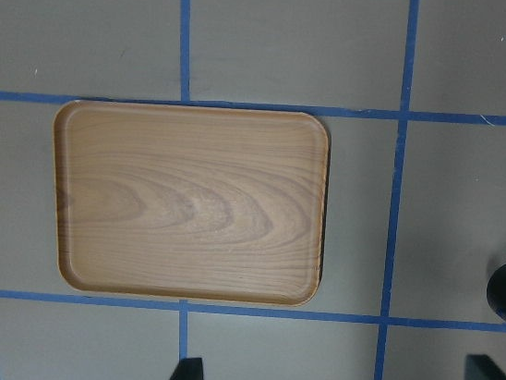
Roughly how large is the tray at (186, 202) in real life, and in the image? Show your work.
Physical size: about 30.9 cm
Opposite edges: (56, 195), (324, 210)
Size in the image = sqrt((324 - 56)^2 + (210 - 195)^2) = 268 px
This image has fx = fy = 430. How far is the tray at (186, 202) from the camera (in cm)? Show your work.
Depth = focal length * physical size / size in the image = 430 * 30.9 / 268 = 49.6 cm
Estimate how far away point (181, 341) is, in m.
0.528
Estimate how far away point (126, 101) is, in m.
0.480
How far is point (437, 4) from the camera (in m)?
0.449
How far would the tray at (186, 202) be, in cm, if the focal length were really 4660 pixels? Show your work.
Depth = focal length * physical size / size in the image = 4660 * 30.9 / 268 = 537.3 cm
